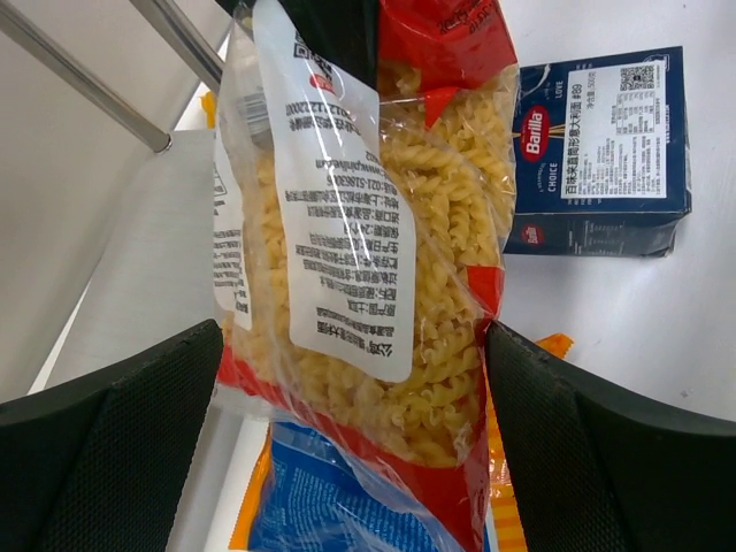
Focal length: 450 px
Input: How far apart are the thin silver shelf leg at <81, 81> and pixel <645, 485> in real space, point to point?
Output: Just about 535 millimetres.
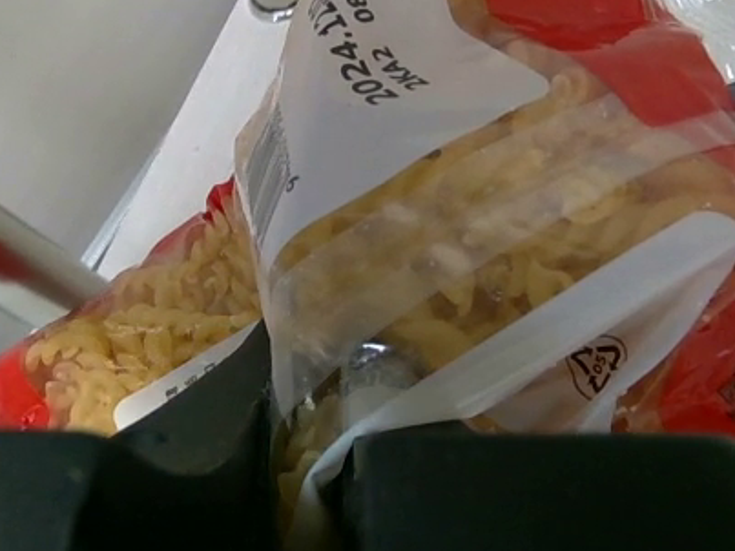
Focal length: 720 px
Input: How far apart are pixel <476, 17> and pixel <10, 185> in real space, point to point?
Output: Just about 314 millimetres.
